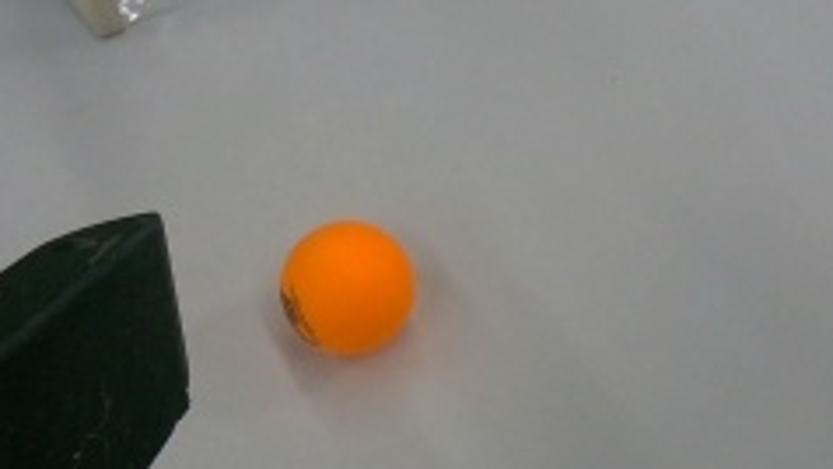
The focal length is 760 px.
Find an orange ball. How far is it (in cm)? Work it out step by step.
Position in the image: (351, 288)
Endpoints: (348, 222), (348, 358)
Apparent span = 358 - 222 = 136 px
Actual span ~ 4.0 cm
Distance from the camera = focal length * actual span / apparent span = 760 * 4.0 / 136 = 22.4 cm
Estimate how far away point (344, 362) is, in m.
0.238
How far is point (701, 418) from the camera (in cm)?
23.7
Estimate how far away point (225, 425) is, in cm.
22.5
